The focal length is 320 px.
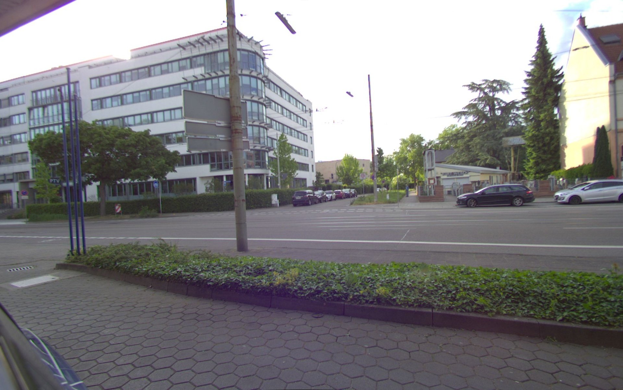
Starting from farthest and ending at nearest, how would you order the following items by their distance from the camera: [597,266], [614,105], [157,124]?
[157,124]
[614,105]
[597,266]

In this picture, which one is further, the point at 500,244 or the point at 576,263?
the point at 500,244

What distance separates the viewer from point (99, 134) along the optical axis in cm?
2931

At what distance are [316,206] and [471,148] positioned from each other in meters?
60.5

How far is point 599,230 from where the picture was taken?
10.1m

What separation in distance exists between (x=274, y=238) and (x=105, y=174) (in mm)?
26678

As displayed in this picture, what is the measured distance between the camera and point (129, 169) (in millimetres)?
30589

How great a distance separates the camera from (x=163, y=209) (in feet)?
113

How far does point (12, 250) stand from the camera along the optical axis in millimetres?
13470

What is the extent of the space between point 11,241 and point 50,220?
1985 cm

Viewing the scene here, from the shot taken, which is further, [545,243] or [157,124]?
[157,124]

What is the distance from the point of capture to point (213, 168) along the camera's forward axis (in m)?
45.1

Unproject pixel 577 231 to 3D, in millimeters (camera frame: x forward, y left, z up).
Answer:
(10117, -8466, -1139)

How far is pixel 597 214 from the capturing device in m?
13.9

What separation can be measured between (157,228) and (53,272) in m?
12.6

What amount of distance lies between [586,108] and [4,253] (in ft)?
142

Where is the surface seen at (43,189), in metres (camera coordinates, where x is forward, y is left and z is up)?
(42.51, 34.53, 0.54)

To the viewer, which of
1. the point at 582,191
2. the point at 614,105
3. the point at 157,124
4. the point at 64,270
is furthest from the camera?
the point at 157,124

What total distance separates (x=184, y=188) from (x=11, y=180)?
37027mm

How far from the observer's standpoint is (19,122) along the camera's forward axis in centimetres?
5347

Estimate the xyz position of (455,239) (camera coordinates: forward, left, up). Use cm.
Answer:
(1011, -466, -139)

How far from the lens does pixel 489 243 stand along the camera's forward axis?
9151mm

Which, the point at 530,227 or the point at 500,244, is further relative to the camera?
the point at 530,227
